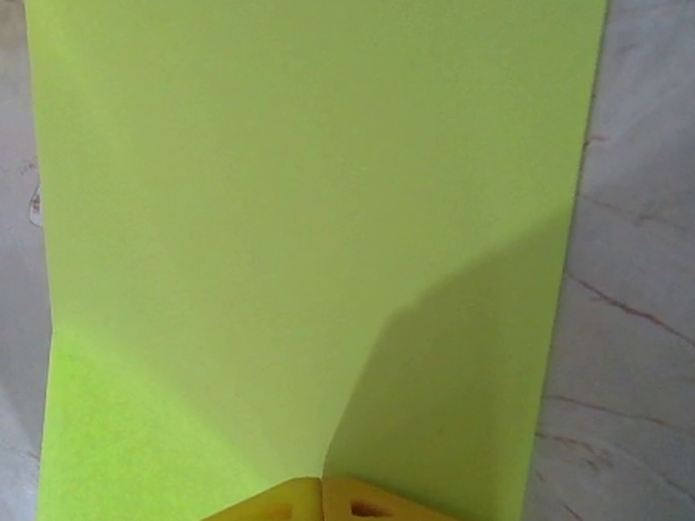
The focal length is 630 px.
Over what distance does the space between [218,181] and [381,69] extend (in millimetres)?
30

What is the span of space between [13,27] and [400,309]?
0.089m

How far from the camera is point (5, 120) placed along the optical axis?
0.393ft

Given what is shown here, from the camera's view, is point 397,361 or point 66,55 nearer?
point 397,361

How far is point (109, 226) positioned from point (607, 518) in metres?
0.086

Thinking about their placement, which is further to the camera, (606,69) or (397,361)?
(397,361)

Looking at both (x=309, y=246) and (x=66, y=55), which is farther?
(x=66, y=55)

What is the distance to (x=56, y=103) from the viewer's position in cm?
10.7

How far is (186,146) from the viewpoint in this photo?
0.295 ft

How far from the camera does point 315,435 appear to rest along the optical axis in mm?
89

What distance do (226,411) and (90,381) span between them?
4.0cm

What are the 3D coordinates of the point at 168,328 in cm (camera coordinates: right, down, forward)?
(-3.0, 1.1, 10.3)

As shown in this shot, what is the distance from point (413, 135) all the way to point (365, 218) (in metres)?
0.012

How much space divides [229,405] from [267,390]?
0.010 meters

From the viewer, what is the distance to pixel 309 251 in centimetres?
8.1

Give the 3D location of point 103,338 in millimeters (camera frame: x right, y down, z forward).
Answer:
(-46, 15, 116)

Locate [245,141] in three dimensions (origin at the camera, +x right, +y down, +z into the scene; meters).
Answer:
(-0.014, -0.016, 0.083)

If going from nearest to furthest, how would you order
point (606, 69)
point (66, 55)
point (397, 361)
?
point (606, 69) < point (397, 361) < point (66, 55)

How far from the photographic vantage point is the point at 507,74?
0.203 ft

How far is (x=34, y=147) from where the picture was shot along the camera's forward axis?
0.380 ft

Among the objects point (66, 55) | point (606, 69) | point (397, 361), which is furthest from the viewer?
point (66, 55)

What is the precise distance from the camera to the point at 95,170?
4.13 inches

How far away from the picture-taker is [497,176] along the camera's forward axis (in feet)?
0.212
